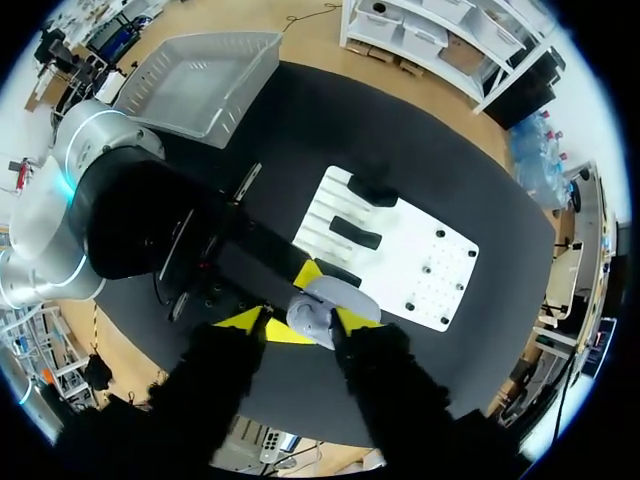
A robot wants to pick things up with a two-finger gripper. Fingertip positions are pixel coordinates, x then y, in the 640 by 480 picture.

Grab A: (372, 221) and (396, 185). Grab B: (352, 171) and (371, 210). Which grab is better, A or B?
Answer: A

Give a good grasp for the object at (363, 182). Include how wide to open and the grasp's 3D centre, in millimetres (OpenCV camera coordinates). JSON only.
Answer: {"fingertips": [[362, 209], [375, 179]], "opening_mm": 48, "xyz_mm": [86, -54, 282]}

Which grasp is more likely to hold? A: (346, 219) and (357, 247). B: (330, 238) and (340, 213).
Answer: B

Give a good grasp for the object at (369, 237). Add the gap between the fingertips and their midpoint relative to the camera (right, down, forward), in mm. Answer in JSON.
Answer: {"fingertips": [[345, 247], [358, 219]], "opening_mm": 41, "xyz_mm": [60, 0, 281]}

